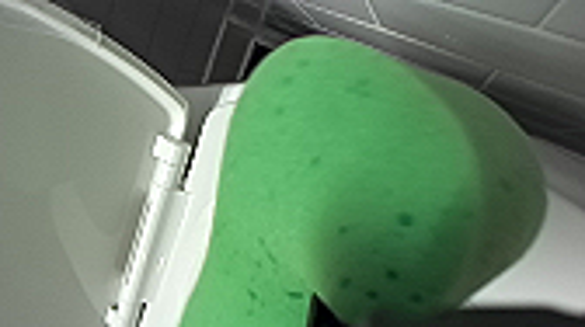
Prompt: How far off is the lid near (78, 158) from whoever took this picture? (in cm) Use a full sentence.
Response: The camera sees the lid near (78, 158) at a depth of 23.1 cm.

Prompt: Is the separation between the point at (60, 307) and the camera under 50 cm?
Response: Yes

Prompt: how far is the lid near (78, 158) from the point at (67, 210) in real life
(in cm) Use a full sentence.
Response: The lid near (78, 158) lies at a distance from the point at (67, 210) of about 4.6 cm.

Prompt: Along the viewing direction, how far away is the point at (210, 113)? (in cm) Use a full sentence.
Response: Relative to the camera, the point at (210, 113) sits at a depth of 26.1 cm.

